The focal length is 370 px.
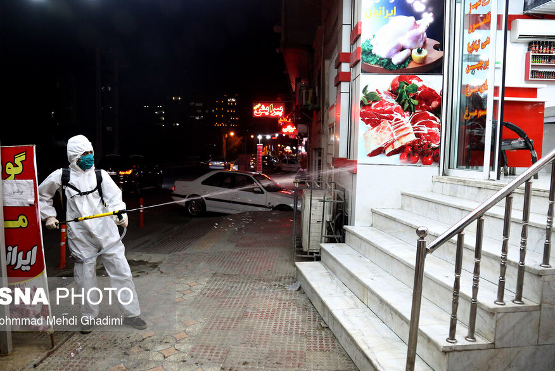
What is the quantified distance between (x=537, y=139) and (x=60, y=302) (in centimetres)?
733

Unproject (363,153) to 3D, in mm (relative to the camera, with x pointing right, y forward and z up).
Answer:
(1351, 5730, 496)

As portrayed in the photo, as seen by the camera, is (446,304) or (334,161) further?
(334,161)

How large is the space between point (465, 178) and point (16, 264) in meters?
5.40

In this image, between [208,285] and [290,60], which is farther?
[290,60]

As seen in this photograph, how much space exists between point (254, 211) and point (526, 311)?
9.12 meters

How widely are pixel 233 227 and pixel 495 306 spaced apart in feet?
23.2

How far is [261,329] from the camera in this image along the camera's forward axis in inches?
155

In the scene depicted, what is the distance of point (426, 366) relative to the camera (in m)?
2.74

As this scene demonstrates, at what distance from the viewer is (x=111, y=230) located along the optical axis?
403 cm

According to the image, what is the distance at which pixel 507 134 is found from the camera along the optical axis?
6.08 m

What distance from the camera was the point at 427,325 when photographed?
9.40 feet

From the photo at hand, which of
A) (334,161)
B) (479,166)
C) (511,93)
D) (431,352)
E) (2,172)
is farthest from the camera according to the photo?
(334,161)

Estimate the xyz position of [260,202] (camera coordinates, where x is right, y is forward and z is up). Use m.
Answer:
(-0.55, 11.54, -0.54)

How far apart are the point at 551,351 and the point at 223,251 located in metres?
5.31

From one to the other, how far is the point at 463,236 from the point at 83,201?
3.73 m

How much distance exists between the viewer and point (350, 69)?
24.1ft

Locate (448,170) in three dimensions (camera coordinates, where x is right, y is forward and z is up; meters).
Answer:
(2.59, 5.56, 0.23)

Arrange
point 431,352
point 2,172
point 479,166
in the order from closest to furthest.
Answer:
1. point 431,352
2. point 2,172
3. point 479,166

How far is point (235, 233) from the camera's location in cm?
852

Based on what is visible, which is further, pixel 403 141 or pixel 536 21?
pixel 536 21

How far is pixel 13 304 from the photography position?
11.8 feet

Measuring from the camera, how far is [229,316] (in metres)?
4.23
